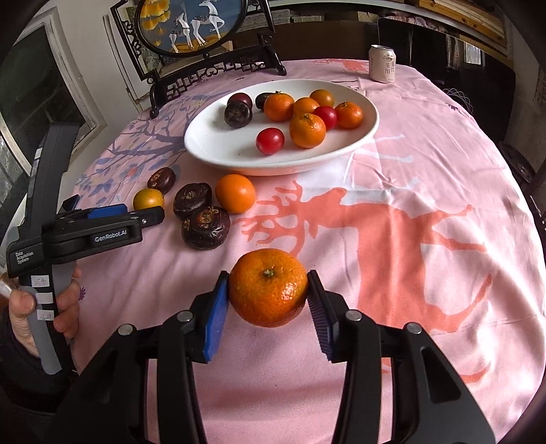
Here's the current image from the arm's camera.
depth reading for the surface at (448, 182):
16.4cm
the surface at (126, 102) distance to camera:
103.1cm
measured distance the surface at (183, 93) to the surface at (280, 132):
50.7cm
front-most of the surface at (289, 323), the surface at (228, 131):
the surface at (289, 323)
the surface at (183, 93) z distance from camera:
51.4cm
